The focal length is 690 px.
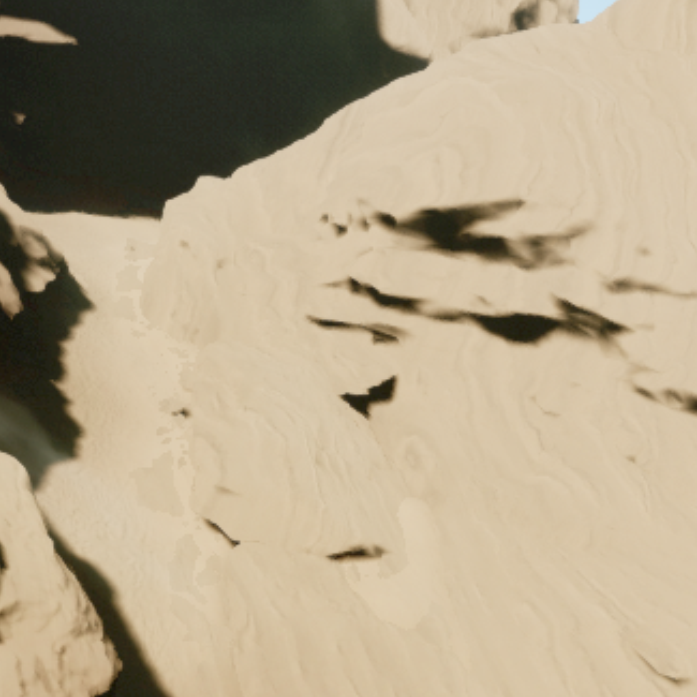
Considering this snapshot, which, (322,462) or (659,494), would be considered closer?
(322,462)

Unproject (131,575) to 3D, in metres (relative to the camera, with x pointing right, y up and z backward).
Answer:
(-9.06, -9.50, -26.84)

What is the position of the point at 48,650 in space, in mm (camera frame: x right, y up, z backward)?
(-8039, -8100, -16723)

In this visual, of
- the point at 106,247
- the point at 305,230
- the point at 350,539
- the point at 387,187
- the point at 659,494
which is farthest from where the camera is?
the point at 106,247

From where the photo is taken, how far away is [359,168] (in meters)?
38.8

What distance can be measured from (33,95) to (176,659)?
2071 inches

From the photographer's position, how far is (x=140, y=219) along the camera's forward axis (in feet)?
221

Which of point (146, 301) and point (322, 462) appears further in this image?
point (146, 301)

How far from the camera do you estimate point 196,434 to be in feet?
104

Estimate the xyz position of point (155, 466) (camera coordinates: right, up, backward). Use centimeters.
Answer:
(-936, -572, -3169)

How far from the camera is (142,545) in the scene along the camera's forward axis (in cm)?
2838

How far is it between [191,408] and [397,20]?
209 ft

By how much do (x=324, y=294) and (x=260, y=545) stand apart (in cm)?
1620

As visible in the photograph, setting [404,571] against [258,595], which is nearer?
[258,595]

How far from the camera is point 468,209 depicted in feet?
116

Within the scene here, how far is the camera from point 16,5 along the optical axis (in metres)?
55.9

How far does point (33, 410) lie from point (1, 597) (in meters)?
17.0

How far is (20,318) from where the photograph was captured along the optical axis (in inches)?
1400

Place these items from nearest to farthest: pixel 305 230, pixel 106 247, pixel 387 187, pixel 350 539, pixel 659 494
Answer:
pixel 350 539
pixel 659 494
pixel 387 187
pixel 305 230
pixel 106 247

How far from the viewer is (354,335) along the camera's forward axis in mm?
39459

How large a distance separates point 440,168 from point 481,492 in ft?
51.9

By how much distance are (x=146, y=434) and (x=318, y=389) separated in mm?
9192

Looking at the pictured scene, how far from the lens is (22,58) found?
189ft
